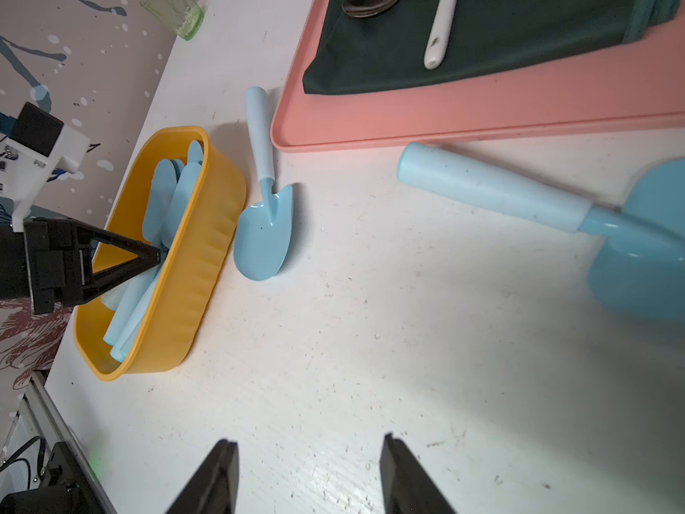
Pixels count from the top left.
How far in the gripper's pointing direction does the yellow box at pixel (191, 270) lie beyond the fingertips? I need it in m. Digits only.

0.203

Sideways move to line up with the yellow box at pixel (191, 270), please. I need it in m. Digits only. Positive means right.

-0.111

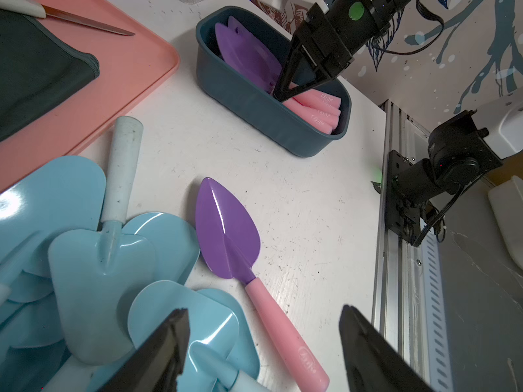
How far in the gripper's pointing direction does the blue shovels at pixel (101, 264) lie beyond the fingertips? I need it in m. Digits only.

0.063

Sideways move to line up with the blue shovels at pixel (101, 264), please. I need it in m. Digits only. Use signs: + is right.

-0.124

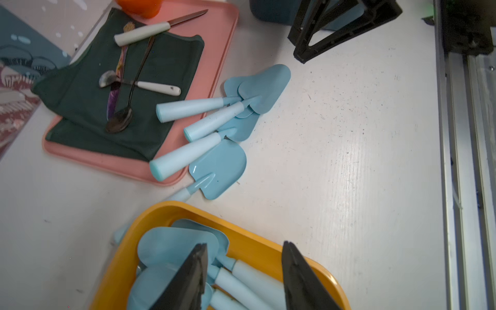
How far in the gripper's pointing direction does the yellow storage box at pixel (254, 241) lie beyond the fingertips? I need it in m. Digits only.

0.063

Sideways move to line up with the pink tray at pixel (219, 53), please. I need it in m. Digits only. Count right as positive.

-0.050

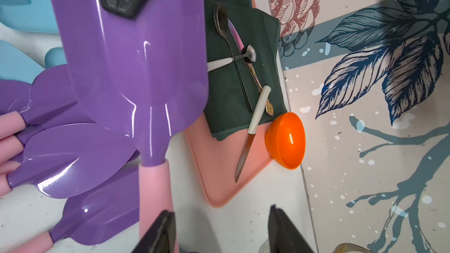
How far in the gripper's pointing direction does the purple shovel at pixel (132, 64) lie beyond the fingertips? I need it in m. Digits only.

0.053

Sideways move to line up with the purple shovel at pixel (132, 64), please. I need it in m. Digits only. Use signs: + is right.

-0.052

